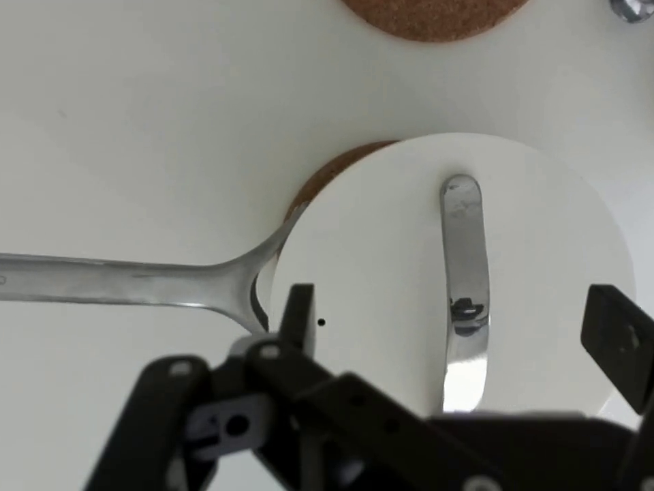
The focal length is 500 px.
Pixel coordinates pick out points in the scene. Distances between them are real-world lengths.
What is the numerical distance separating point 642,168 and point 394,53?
21.0cm

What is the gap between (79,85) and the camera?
1.240 ft

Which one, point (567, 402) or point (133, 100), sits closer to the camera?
point (567, 402)

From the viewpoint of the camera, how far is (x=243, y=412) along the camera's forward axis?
0.11 m

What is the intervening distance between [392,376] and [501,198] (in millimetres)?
114

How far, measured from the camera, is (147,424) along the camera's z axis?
0.09m

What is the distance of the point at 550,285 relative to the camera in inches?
10.44

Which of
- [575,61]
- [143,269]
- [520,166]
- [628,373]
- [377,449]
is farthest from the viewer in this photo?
[575,61]

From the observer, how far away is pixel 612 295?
0.461ft

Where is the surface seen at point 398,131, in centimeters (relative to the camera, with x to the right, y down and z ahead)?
(5.5, -8.6, 37.6)

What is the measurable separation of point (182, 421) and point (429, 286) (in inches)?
7.60

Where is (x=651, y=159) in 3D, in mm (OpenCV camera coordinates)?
(250, -67, 372)

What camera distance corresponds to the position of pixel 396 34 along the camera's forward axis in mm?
359

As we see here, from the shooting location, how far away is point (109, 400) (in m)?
0.42

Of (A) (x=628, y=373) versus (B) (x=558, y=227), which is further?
(B) (x=558, y=227)

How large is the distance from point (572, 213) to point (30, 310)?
0.40 m

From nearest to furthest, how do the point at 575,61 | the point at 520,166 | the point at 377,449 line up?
the point at 377,449
the point at 520,166
the point at 575,61

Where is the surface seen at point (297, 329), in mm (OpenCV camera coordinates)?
(-7, 21, 128)

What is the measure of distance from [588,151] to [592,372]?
0.602 ft

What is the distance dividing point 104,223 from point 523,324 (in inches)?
12.31

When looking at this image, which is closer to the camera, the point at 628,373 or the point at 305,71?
the point at 628,373

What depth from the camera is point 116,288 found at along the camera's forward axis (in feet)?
0.90

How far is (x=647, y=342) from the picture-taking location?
0.12m
